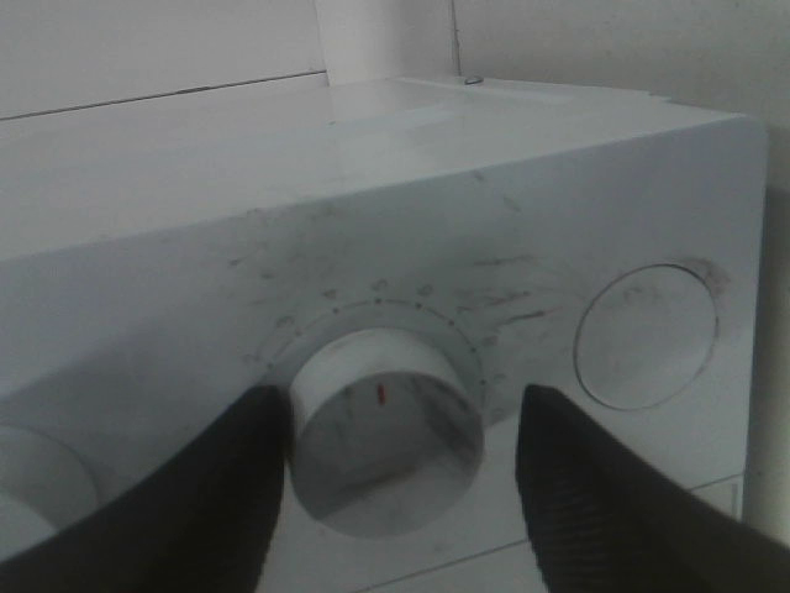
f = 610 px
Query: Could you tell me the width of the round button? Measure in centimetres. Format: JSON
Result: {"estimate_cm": 3.5}
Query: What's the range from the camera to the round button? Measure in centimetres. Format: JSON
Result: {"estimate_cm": 13.8}
